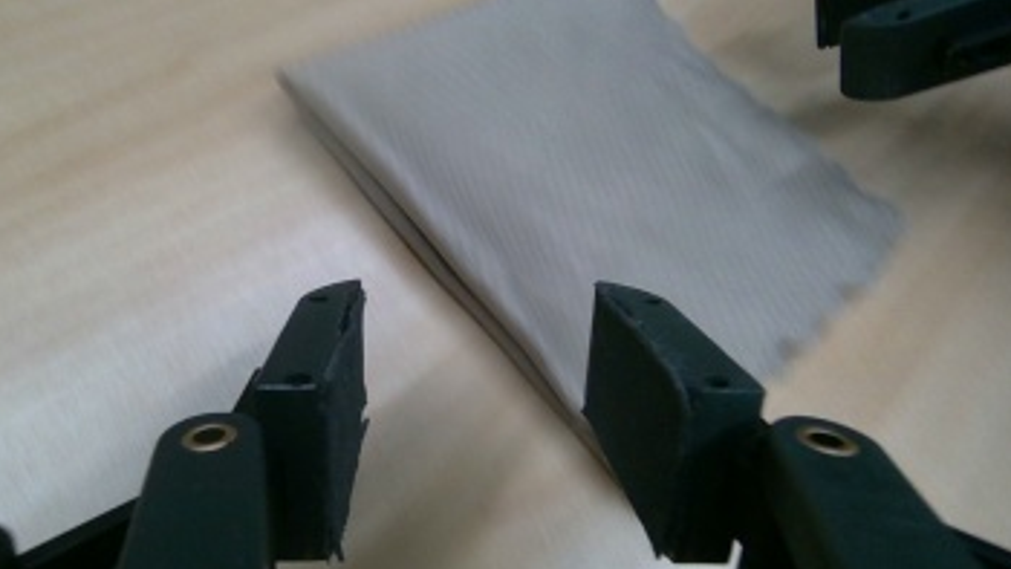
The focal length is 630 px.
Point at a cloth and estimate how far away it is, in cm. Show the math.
Pixel: (558, 151)
Edge pixels: (438, 18), (784, 363)
Apparent size = sqrt((784 - 438)**2 + (363 - 18)**2) = 489 px
Physical size ~ 13.2 cm
Depth = focal length * physical size / apparent size = 630 * 13.2 / 489 = 17.0 cm
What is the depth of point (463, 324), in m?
0.136
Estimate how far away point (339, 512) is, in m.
0.078
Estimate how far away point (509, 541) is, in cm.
11.6
